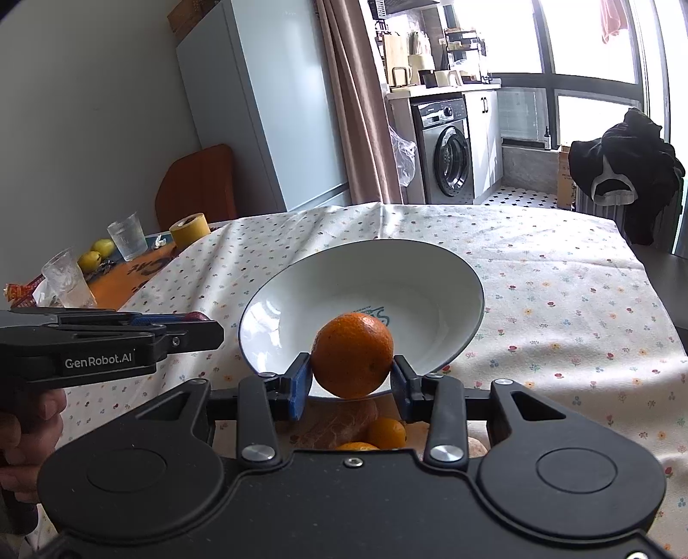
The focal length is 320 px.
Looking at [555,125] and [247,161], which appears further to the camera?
[555,125]

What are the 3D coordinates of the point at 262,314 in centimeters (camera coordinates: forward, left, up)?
(29.0, 8.4, -2.9)

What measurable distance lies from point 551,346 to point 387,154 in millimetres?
1243

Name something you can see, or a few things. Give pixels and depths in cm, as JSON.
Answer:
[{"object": "bowl", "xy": [366, 274], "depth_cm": 33.8}]

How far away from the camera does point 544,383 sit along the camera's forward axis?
0.195 metres

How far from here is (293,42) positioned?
2.989 feet

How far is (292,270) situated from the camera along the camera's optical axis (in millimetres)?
337

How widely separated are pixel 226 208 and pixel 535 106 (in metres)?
2.531

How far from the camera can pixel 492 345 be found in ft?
0.795

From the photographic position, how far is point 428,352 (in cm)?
23.7

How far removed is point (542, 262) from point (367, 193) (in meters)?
1.077

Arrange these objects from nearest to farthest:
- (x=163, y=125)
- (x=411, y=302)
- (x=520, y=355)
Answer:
(x=520, y=355), (x=411, y=302), (x=163, y=125)

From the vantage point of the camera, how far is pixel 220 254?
48.2cm

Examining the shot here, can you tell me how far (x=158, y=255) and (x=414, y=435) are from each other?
64.8 cm

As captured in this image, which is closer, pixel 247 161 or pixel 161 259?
pixel 161 259

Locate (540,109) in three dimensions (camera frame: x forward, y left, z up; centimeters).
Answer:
(205.1, -157.2, 145.2)

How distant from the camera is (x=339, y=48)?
100.6 centimetres

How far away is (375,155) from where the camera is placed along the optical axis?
1252 millimetres
